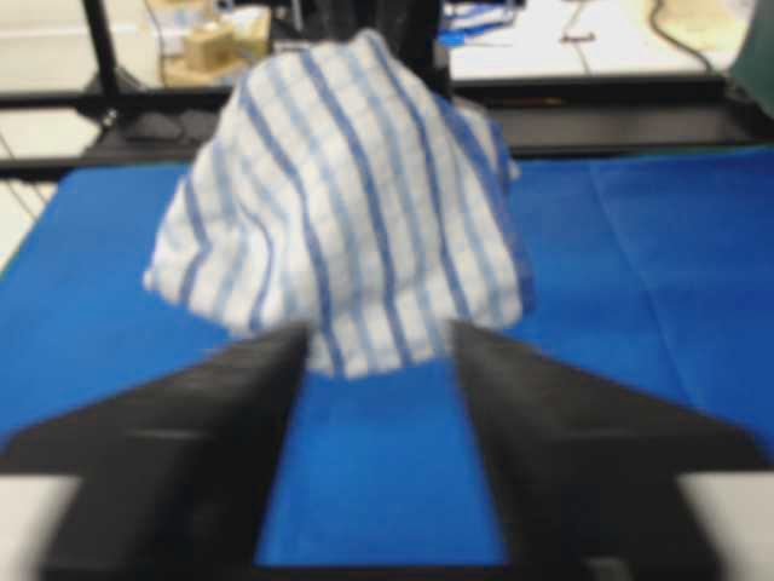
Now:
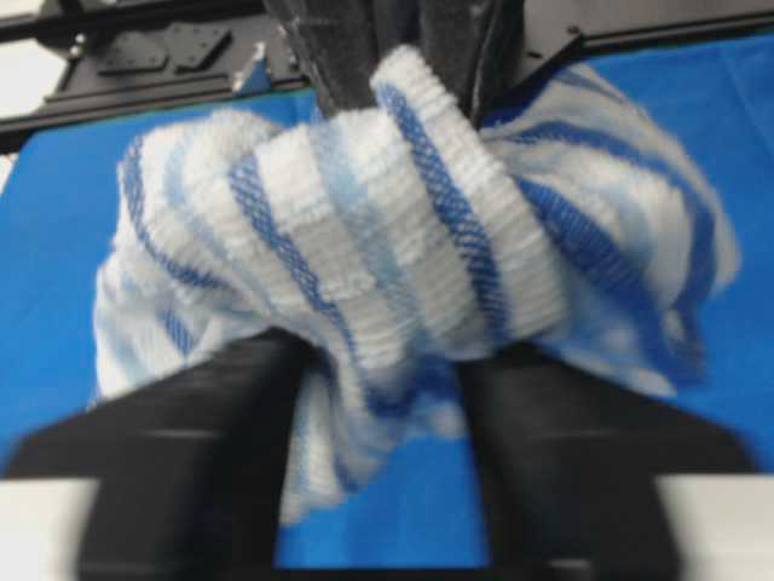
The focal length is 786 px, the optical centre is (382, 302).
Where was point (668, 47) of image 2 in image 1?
[553, 161]
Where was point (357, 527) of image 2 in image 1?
[301, 419]
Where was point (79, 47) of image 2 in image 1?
[111, 120]
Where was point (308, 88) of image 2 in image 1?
hidden
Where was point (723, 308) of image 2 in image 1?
[568, 313]
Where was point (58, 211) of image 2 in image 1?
[91, 221]
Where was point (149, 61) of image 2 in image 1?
[168, 133]
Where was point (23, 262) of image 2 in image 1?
[61, 251]
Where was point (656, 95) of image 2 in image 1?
[541, 188]
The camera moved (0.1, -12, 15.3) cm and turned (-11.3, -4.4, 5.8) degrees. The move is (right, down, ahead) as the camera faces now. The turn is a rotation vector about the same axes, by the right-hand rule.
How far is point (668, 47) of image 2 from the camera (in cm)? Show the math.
In image 1: (553, 161)
Lens distortion: small
With the camera's turn undone = (553, 161) rotated by (11.3, 4.4, -5.8) degrees = (605, -33)
Disparity in y = -33 − 47 = -80 px
Pixels from centre = -33 − 302 = -335 px
Depth = (focal length × move down − pixels from centre × move ahead) ÷ disparity = (786 × (-12) − (-335) × 15.3) ÷ (-80) = (-9432 − (-5125.5)) ÷ (-80) = -4306.5 ÷ (-80) = 53.8 cm
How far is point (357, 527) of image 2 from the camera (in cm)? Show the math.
In image 1: (301, 419)
Lens distortion: small
With the camera's turn undone = (301, 419) rotated by (11.3, 4.4, -5.8) degrees = (367, 268)
Disparity in y = 268 − 527 = -259 px
Pixels from centre = 268 − 302 = -34 px
Depth = (focal length × move down − pixels from centre × move ahead) ÷ disparity = (786 × (-12) − (-34) × 15.3) ÷ (-259) = (-9432 − (-520.2)) ÷ (-259) = -8911.8 ÷ (-259) = 34.4 cm
